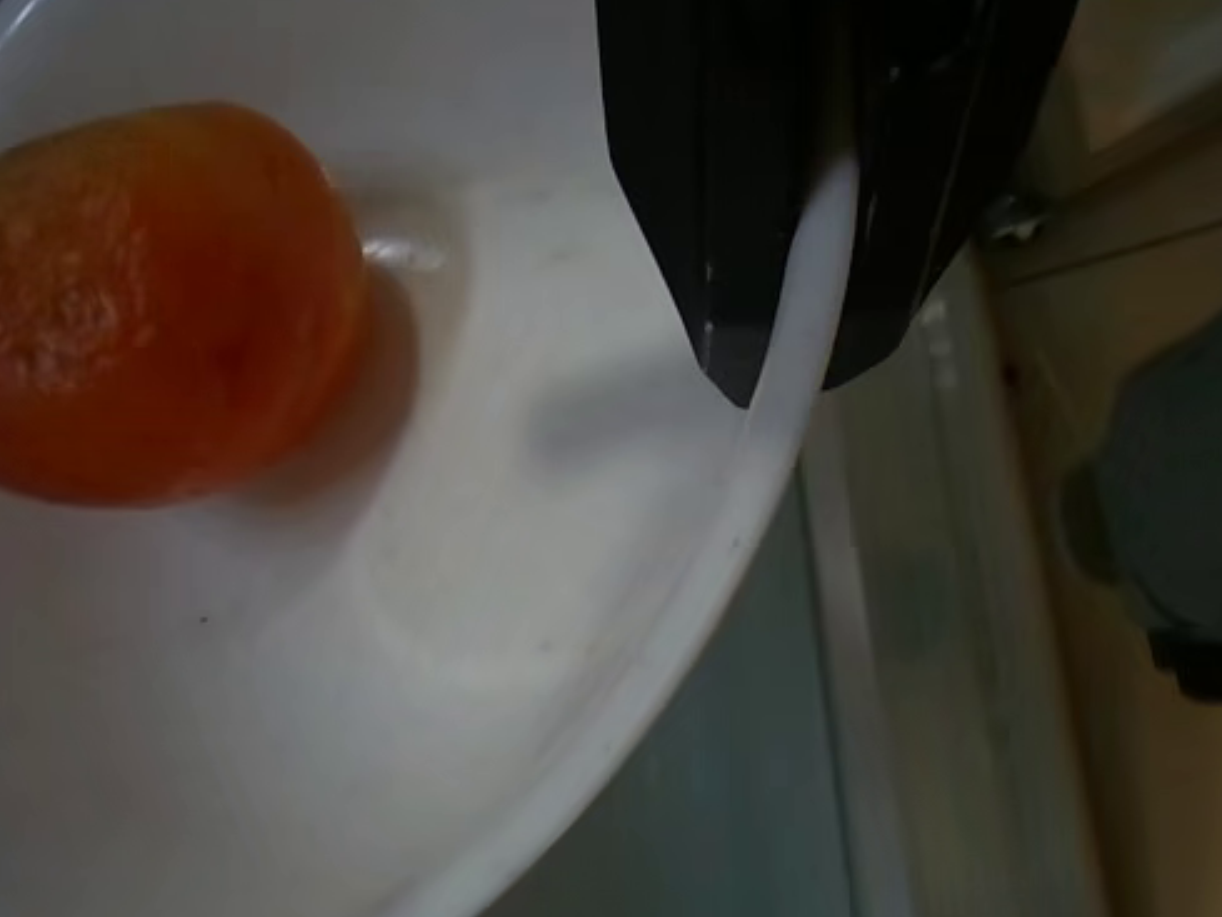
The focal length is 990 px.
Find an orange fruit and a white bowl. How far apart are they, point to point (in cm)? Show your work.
Orange fruit: at (116, 306), depth ~ 11.6 cm
White bowl: at (391, 733), depth ~ 13.2 cm
Difference across the image ~ 6.1 cm
Depth difference = 13.2 - 11.6 = 1.6 cm
Total distance = sqrt(difference across the image**2 + depth difference**2) = sqrt(6.1**2 + 1.6**2) = 6.3 cm
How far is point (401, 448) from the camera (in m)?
0.152
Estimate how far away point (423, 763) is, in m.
0.126
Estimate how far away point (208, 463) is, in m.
0.131
